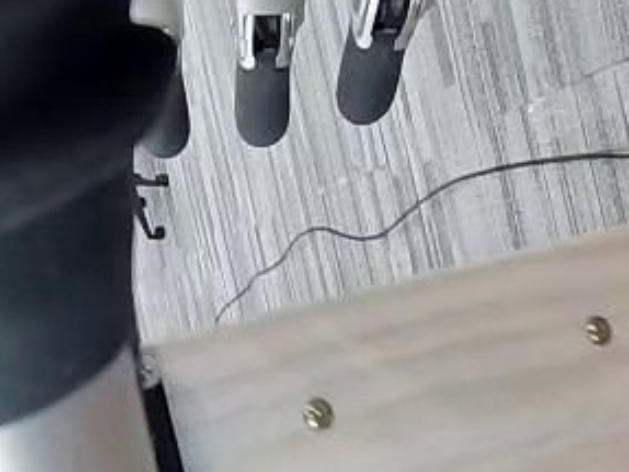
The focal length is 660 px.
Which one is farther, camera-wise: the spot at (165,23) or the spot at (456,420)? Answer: the spot at (456,420)
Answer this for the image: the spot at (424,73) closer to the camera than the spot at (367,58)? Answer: no
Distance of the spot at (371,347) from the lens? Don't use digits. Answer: eighteen centimetres
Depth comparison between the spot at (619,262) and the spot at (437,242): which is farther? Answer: the spot at (437,242)
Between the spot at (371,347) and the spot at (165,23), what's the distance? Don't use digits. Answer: ten centimetres
